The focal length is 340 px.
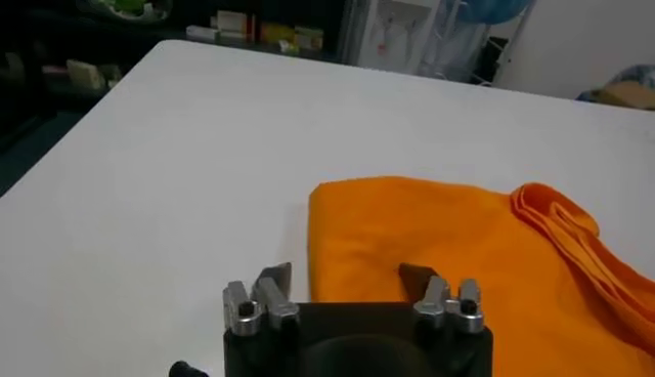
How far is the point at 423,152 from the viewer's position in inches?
16.05

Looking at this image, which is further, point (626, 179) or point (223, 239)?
point (626, 179)

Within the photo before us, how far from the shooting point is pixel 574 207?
12.21 inches

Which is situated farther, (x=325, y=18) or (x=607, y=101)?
(x=607, y=101)

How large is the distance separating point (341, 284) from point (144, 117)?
28.1 cm

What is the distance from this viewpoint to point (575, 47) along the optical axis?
1.913 meters

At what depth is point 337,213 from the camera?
0.887ft

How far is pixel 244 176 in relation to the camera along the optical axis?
313 mm

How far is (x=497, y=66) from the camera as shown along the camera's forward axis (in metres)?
1.665

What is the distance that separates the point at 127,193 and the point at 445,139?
36.6cm

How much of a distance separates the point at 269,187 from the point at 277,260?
8.4 centimetres

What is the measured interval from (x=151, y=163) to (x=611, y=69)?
8.615 feet

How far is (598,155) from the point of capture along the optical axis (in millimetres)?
492

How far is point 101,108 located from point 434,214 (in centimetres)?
36.0

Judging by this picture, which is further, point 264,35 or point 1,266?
point 264,35

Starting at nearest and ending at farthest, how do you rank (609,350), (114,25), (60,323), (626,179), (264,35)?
1. (60,323)
2. (609,350)
3. (626,179)
4. (114,25)
5. (264,35)

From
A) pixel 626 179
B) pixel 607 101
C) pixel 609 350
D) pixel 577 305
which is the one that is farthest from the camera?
pixel 607 101

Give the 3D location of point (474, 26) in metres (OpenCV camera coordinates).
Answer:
(0.790, -0.903, 1.806)

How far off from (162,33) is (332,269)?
65.11 inches

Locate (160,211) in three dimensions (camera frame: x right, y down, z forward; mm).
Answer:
(-131, 14, 263)

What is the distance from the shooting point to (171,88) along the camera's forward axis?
1.384 ft

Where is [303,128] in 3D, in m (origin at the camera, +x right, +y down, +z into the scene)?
(-0.029, -0.078, 0.402)

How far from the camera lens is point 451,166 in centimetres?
39.3
